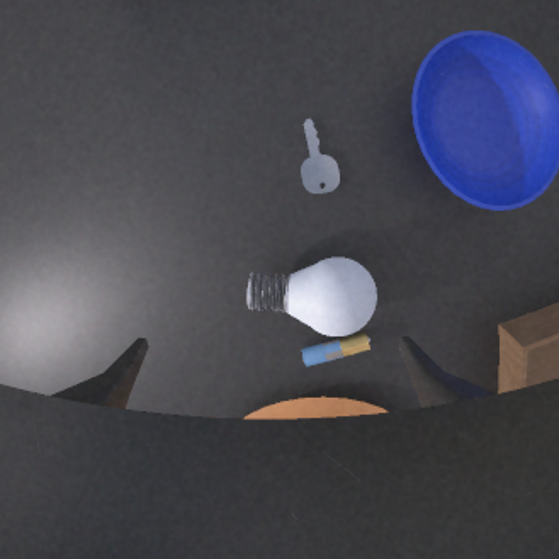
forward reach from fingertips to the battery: 4.0 in
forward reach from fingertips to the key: 5.4 in
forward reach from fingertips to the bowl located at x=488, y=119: 5.0 in
